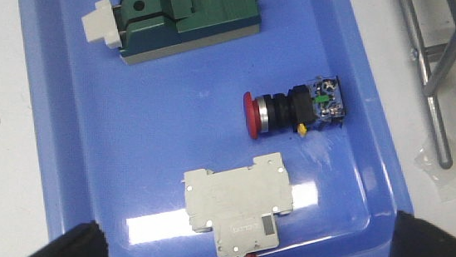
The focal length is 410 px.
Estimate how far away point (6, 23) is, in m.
0.372
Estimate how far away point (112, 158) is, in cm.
34.0
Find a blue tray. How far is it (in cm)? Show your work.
Location: (121, 130)
Edge pixels: (40, 158), (371, 77)
Size in pixels = sqrt((371 - 40)**2 + (158 - 77)**2) = 341 px
True size ~ 26.2 cm
Depth = focal length * true size / size in pixels = 410 * 26.2 / 341 = 31.5 cm
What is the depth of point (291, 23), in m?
0.358
